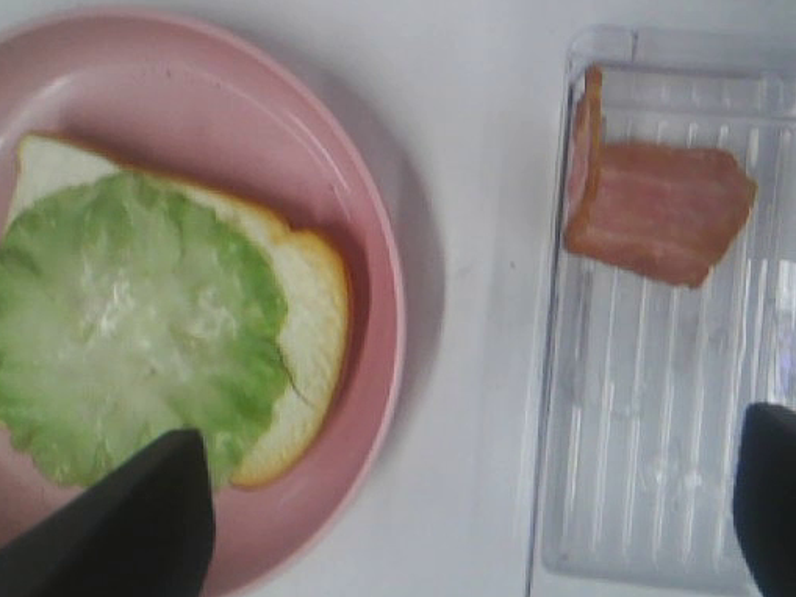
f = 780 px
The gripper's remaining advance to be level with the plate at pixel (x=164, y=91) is 193 mm.
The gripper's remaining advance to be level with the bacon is 168 mm.
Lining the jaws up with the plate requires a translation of 103 mm to the left and 30 mm up.
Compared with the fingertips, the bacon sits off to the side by 75 mm to the right.
